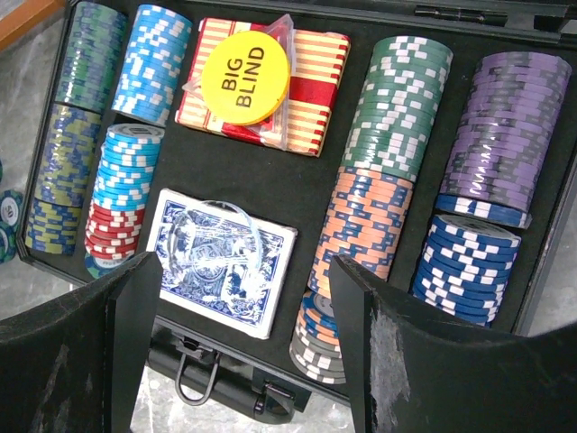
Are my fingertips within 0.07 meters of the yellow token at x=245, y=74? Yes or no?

no

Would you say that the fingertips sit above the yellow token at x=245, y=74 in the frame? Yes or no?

no

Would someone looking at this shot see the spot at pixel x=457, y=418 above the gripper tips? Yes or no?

no

